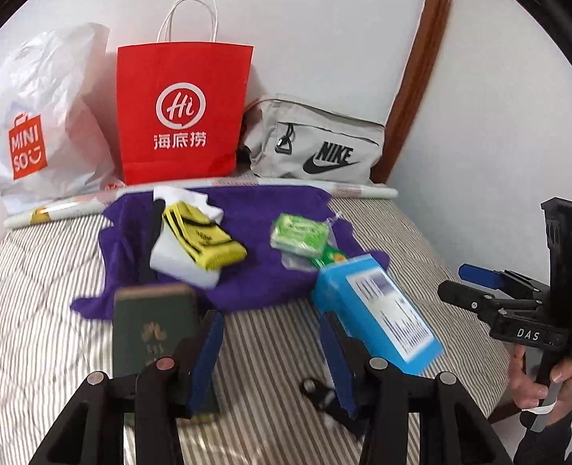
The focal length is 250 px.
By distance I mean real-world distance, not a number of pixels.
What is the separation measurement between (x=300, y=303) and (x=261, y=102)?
1.238 ft

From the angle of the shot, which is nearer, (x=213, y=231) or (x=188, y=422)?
(x=188, y=422)

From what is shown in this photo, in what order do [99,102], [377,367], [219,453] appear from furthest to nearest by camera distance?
[99,102]
[219,453]
[377,367]

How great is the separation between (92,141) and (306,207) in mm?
401

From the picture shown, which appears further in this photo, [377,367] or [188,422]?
[188,422]

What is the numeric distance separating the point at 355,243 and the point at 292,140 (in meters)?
0.239

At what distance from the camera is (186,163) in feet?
1.380

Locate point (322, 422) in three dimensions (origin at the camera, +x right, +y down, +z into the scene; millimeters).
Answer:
(39, 183, 184)

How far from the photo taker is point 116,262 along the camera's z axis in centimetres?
22.9

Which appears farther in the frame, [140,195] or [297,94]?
[297,94]

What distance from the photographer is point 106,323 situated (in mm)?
203

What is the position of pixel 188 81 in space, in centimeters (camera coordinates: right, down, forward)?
(-15.3, -25.2, 32.2)

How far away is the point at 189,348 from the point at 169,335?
0.346 feet

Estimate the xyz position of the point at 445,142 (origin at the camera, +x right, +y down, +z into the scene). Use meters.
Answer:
(0.447, -0.261, 0.550)

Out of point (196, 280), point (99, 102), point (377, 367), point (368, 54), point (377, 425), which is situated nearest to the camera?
point (377, 425)

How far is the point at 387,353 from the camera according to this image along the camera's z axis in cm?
19.9

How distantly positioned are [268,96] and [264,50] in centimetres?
12.9

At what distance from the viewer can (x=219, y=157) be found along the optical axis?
1.451 feet

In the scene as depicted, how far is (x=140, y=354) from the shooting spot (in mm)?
142

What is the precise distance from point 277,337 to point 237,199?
0.239 meters

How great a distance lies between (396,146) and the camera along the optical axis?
695 millimetres

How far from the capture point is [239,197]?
1.332 feet

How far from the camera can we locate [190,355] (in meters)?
0.075
